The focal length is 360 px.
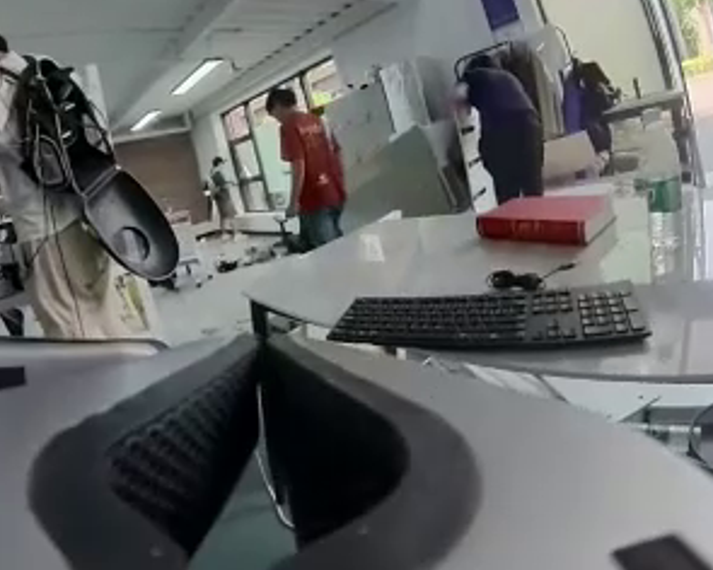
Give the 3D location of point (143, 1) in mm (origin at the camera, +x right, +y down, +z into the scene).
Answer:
(-1731, -2322, 2054)

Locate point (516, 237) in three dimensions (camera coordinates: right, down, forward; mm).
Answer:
(360, -90, 831)

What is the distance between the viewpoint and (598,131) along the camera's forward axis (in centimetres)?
260.0

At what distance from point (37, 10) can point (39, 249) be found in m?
2.538

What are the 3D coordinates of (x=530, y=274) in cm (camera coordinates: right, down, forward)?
(29.3, -0.7, 63.1)

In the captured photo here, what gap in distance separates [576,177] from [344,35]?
2953 millimetres

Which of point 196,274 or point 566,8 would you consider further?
point 196,274

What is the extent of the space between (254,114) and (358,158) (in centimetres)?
179.6

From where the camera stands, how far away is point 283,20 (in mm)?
3287

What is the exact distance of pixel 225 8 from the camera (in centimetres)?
231.5

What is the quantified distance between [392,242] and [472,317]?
53.8 cm

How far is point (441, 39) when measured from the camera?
310.5 cm

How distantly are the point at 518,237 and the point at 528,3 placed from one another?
3088 millimetres

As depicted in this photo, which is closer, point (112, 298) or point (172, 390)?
point (172, 390)

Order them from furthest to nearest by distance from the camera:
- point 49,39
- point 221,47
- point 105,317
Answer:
point 221,47, point 49,39, point 105,317

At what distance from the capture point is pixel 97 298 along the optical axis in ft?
3.565

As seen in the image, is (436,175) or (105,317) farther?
(436,175)

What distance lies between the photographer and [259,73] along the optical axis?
4.391 meters

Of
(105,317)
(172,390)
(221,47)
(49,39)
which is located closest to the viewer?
(172,390)

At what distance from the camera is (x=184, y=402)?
0.256 feet

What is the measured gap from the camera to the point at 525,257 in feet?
2.466

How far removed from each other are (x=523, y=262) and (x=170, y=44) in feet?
13.246

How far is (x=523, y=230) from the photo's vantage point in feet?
2.650
